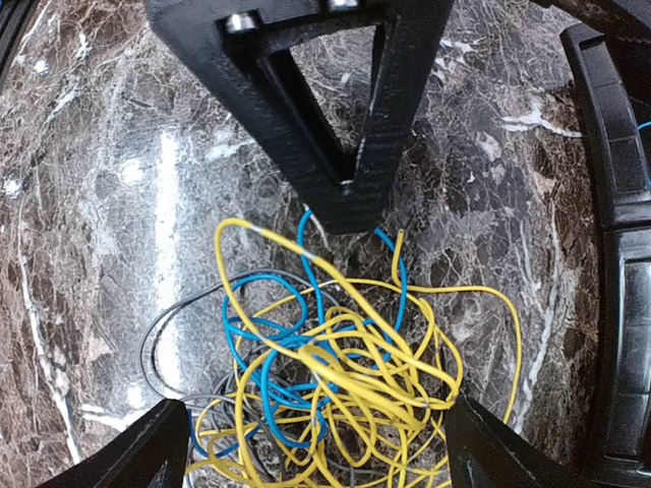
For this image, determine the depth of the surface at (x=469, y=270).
Approximately 0.149 meters.
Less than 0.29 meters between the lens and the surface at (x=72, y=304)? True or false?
True.
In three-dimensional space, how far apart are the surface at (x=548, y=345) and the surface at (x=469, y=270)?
Approximately 0.060 meters.
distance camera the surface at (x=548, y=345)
Approximately 0.142 meters.
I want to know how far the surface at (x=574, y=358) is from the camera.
Approximately 0.141 meters.
